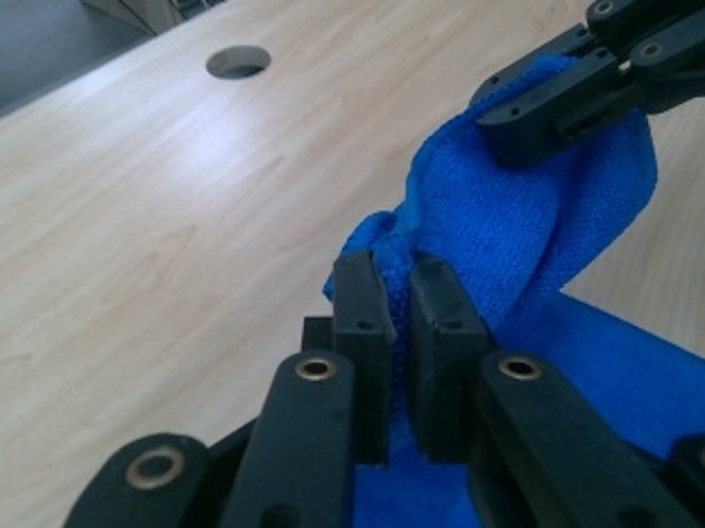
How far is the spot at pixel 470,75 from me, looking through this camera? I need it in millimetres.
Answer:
352 millimetres.
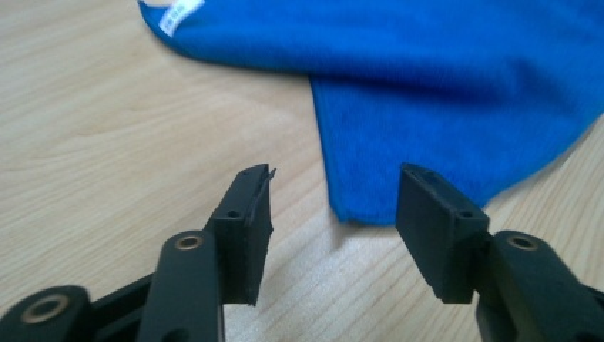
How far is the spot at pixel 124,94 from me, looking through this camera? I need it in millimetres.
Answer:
189 millimetres.
